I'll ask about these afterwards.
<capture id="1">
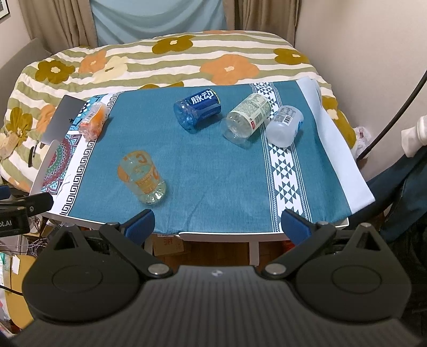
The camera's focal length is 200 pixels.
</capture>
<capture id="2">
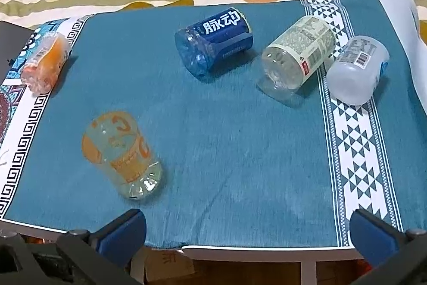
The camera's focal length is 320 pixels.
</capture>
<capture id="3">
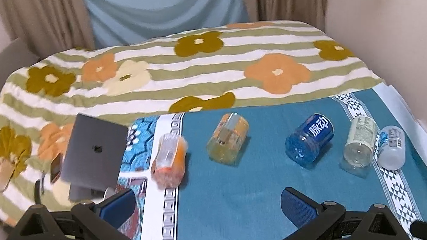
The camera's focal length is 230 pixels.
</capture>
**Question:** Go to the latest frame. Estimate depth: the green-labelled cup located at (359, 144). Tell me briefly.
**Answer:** Close to 337 millimeters.

